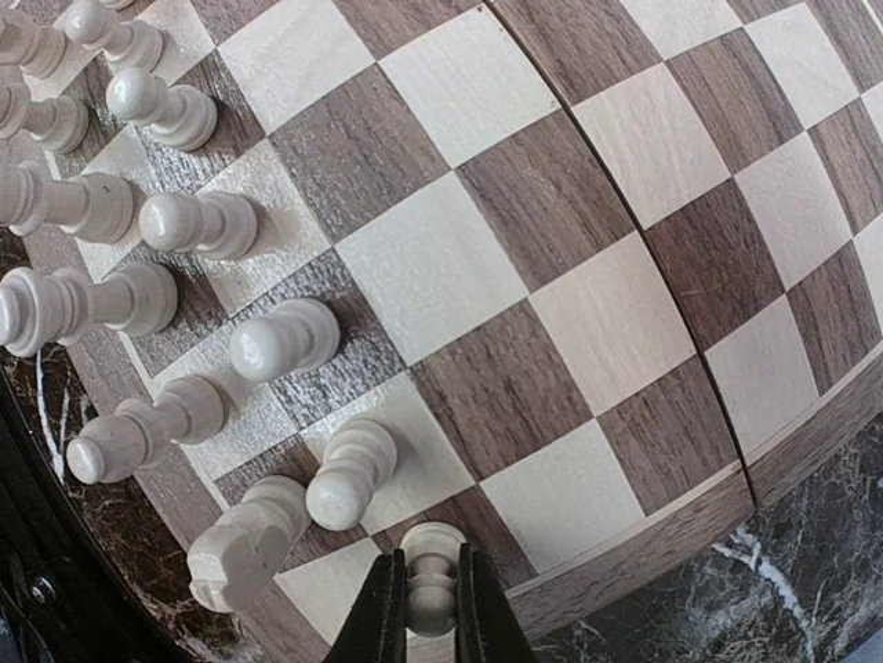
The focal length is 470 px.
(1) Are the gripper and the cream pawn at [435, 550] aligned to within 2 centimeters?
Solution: yes
